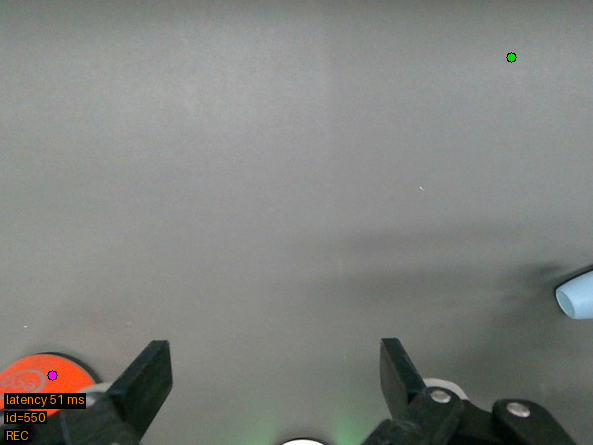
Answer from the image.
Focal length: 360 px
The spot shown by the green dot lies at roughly 534 mm from the camera.
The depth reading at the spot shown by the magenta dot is 602 mm.
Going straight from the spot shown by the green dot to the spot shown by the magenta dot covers 897 mm.
